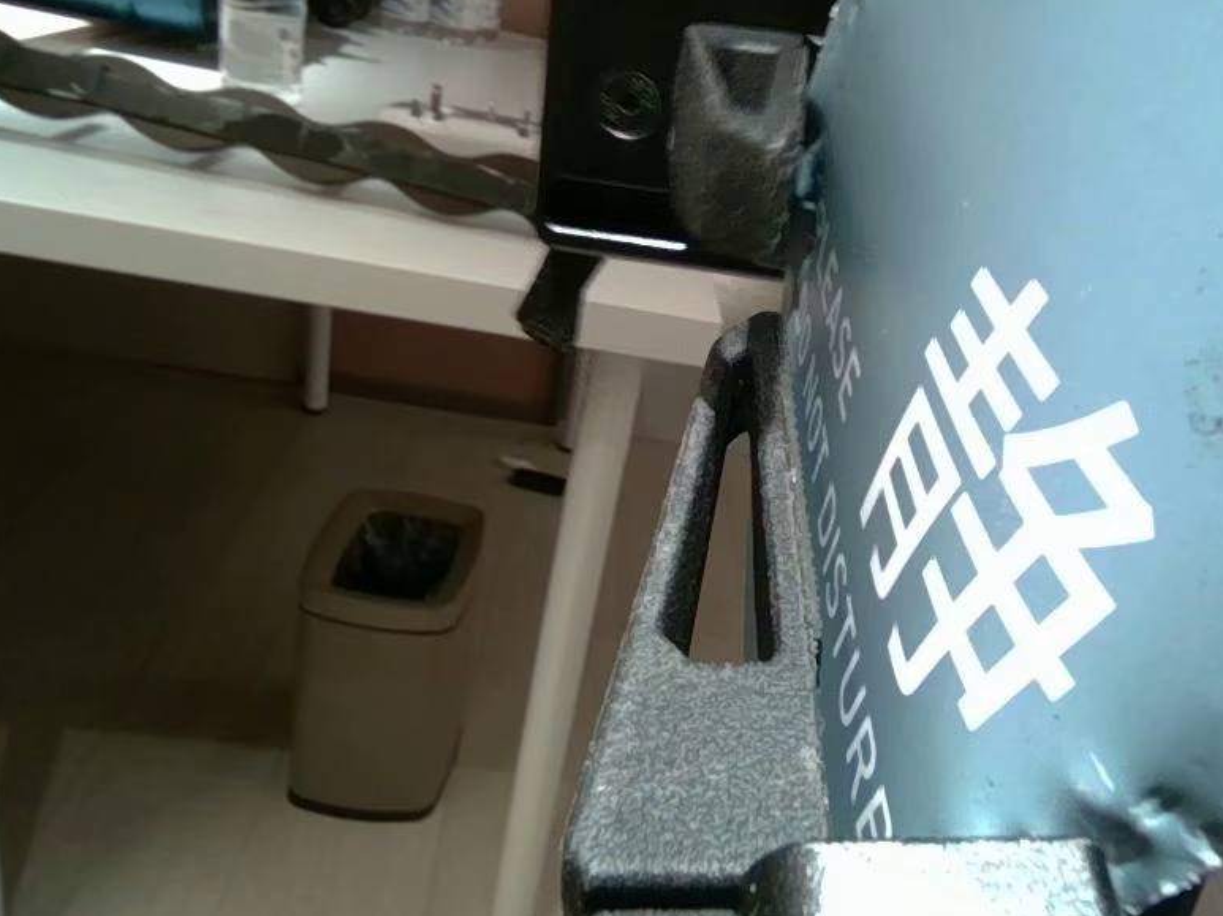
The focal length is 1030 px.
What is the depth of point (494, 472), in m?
1.856
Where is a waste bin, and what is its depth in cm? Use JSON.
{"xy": [385, 643], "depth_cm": 103.8}
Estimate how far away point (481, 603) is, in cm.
151.3
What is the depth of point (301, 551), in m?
1.520
